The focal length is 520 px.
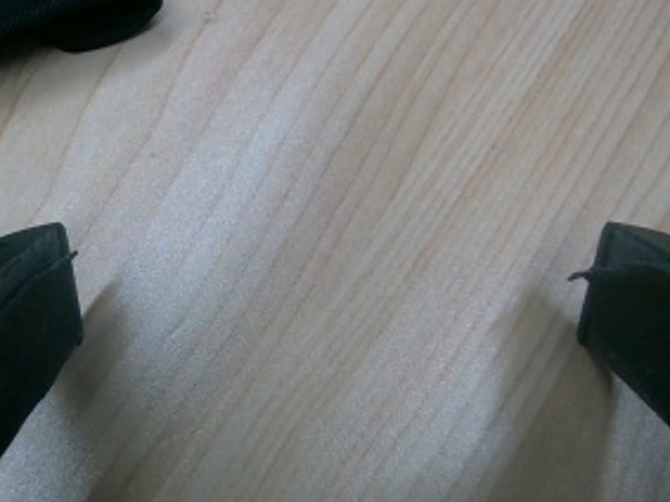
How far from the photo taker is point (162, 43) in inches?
4.70

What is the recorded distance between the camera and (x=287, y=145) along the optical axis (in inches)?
4.37

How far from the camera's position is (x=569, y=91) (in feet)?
0.40

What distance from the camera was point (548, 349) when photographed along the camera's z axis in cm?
9.8

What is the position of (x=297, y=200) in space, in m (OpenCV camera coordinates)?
(-0.008, -0.011, 0.106)

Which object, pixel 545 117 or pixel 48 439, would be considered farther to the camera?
pixel 545 117

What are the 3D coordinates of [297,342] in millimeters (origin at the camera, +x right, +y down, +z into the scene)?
(-7, 17, 95)

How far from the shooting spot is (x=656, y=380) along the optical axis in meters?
0.07

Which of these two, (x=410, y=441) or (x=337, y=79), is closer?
(x=410, y=441)

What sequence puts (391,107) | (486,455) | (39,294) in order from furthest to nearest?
(391,107) → (486,455) → (39,294)

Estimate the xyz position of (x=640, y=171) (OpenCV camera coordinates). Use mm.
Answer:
(65, -17, 115)

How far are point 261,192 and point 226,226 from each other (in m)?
0.01

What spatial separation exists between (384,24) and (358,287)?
0.07 metres

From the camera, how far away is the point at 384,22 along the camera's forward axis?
0.13m

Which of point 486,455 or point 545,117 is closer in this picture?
point 486,455

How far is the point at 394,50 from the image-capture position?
12.4 cm

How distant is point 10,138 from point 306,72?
0.07 m

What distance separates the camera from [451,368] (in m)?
0.10

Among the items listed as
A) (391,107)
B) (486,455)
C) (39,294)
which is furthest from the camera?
(391,107)

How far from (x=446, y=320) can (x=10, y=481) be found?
0.266 ft

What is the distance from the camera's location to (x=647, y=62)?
0.13m

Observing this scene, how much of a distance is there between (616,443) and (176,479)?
0.248 ft

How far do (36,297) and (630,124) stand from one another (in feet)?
0.41
